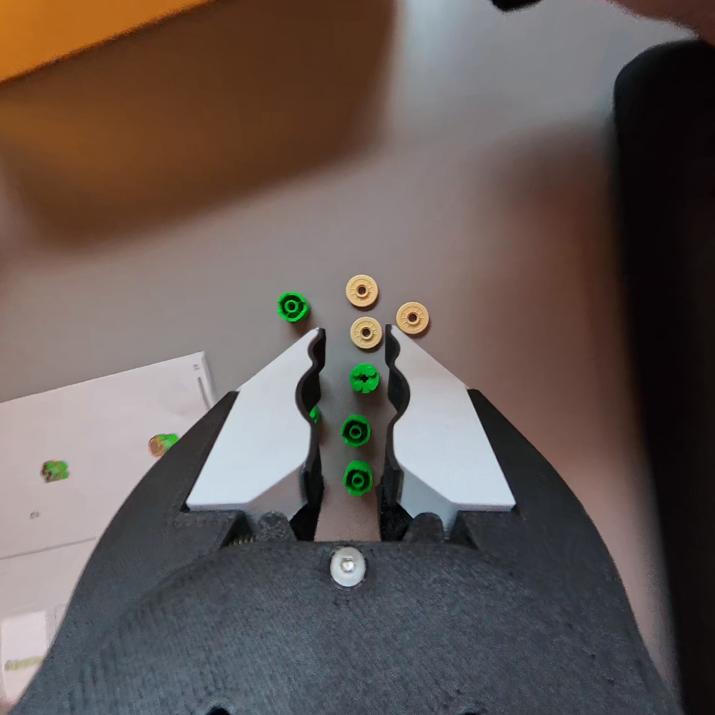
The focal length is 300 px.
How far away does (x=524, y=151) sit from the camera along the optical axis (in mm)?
160

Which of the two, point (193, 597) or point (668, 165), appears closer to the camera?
point (193, 597)

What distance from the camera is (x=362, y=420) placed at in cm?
16.1

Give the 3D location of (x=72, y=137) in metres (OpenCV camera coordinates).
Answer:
(-0.169, -0.131, 0.178)

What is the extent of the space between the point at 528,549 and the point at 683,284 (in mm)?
159

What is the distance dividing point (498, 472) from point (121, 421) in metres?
0.209

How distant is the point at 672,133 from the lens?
0.136 m

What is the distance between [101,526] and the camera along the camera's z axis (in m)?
0.185

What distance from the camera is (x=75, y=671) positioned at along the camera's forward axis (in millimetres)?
43

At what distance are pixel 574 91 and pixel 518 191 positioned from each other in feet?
0.187

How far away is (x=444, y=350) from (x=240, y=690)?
15.1 cm

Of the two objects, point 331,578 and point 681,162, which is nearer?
point 331,578

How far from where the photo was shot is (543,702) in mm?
38

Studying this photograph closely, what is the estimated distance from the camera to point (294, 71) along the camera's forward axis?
6.60 inches

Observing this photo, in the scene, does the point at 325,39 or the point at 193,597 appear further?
the point at 325,39

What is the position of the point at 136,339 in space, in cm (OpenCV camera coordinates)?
(-13.3, -1.1, 18.0)

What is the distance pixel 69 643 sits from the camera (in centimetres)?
4.5

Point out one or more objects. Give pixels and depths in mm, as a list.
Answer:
- tan round plate (366,332): 171 mm
- open instruction booklet (97,445): 184 mm
